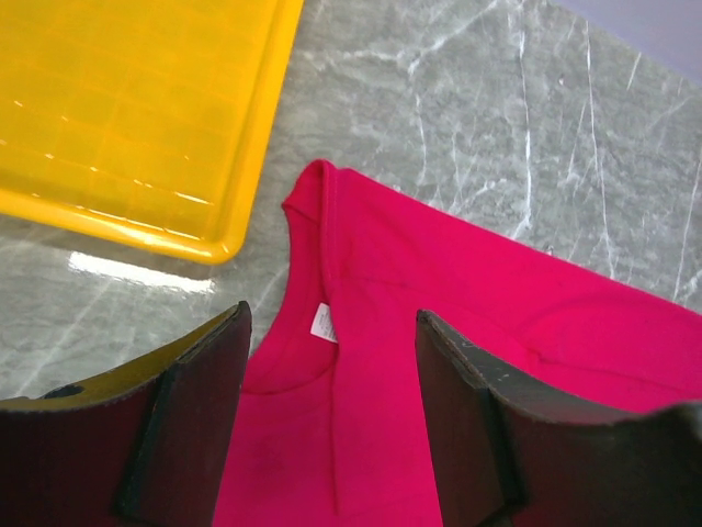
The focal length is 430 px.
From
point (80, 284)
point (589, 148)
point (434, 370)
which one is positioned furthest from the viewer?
point (589, 148)

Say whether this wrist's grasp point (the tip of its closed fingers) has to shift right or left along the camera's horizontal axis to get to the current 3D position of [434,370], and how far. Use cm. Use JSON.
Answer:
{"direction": "right", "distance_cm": 2.9}

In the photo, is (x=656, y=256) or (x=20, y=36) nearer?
(x=20, y=36)

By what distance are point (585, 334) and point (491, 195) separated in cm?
16.8

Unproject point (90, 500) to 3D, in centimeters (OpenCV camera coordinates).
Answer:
(-3.9, 3.5, 6.4)

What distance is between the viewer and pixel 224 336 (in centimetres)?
11.9

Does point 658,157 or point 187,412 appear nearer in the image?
point 187,412

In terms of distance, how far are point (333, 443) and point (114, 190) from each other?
233mm

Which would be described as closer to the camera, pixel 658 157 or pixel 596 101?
pixel 596 101

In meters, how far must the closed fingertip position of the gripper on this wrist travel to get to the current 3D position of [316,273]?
0.180

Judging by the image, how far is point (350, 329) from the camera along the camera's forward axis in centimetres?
33.4

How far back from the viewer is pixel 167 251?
0.240m

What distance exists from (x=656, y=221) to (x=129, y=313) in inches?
21.93

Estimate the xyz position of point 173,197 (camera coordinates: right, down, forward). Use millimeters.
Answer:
(-122, -48, 298)

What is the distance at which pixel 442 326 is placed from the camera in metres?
0.124

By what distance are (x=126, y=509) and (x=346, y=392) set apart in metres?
0.257

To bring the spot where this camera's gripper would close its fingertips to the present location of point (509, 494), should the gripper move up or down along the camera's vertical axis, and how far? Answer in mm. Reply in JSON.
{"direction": "down", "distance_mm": 17}

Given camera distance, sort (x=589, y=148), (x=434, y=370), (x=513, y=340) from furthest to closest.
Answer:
(x=589, y=148) > (x=513, y=340) > (x=434, y=370)

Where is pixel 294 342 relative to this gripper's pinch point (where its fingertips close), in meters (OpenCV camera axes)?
(-0.034, 0.038, 0.167)

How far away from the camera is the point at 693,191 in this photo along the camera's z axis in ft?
1.749

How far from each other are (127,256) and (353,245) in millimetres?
162

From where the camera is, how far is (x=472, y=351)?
0.338ft

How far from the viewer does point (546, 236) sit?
429mm

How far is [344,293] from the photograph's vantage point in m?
0.336

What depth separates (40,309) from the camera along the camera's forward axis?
26.3 cm

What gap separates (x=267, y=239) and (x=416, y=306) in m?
0.131

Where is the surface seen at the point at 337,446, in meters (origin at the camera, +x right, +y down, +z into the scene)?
(-0.009, 0.133, 0.316)
